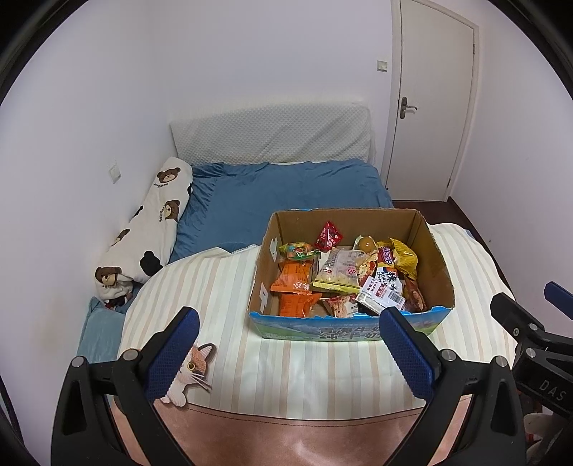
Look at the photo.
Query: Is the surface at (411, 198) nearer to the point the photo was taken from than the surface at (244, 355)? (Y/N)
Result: N
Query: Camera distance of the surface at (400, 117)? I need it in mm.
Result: 1365 mm
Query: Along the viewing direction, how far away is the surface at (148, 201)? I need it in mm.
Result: 1144 mm
